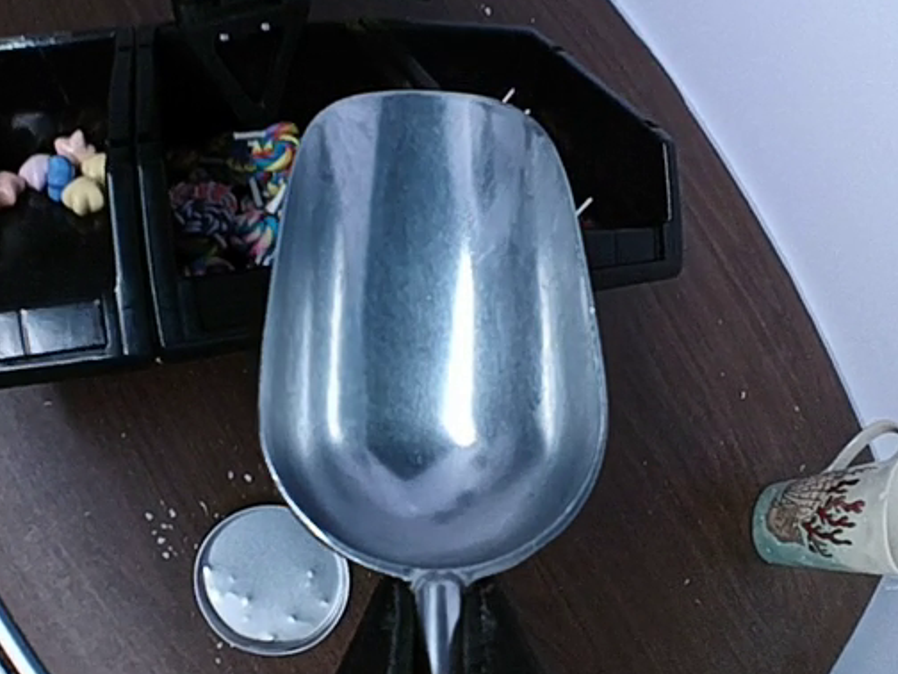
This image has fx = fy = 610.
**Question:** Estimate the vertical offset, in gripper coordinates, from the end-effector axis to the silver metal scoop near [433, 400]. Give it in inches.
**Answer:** 1.0 in up

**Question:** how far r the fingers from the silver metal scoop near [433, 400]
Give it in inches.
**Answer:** about 1.4 in

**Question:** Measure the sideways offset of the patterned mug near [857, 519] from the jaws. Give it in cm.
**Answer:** 31.1 cm to the right

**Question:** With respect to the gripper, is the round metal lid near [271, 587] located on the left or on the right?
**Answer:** left

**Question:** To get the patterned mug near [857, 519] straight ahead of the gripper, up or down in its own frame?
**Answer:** down

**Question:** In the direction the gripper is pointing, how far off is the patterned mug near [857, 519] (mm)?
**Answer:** about 179 mm

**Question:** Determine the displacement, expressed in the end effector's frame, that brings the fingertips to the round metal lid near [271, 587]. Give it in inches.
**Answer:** 3.6 in to the left, 7.6 in down, 5.6 in forward

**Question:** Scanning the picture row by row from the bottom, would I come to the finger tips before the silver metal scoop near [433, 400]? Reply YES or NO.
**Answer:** YES

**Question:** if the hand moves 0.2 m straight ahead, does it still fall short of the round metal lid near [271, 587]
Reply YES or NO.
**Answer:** NO

